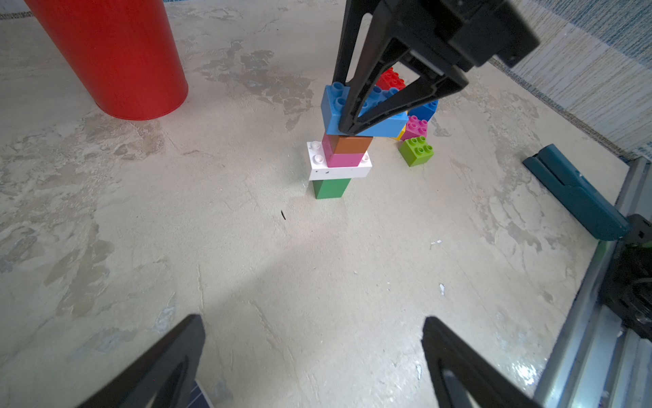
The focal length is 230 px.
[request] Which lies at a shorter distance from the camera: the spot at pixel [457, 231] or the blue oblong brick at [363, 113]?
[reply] the blue oblong brick at [363, 113]
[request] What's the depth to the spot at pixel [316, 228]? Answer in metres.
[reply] about 0.250 m
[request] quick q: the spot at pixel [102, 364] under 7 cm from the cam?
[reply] no
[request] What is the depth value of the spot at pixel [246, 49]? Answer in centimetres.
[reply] about 37.8 cm
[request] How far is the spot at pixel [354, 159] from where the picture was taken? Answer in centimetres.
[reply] about 21.3 cm
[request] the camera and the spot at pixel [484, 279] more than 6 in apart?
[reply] yes
